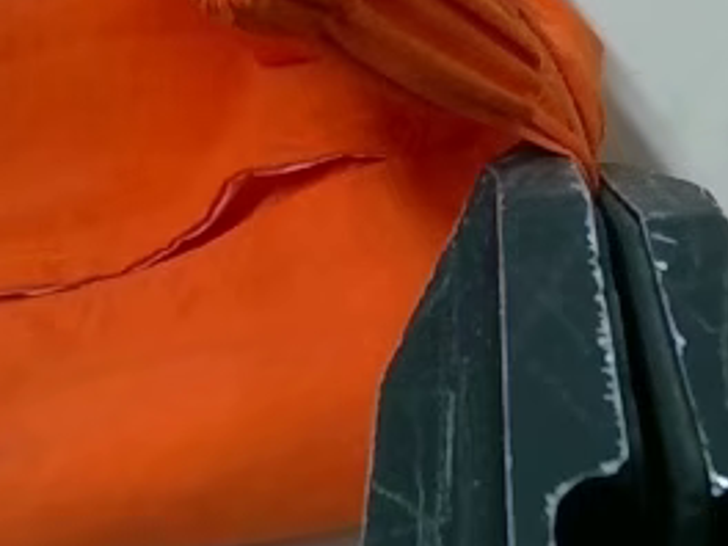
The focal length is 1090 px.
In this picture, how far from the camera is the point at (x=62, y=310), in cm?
13.4 centimetres
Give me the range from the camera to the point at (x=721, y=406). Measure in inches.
2.4 inches
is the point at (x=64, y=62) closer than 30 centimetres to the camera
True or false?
True
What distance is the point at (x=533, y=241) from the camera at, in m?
0.071 metres
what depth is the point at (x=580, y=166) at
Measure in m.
0.080 metres
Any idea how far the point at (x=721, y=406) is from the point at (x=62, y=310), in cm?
9.1 centimetres
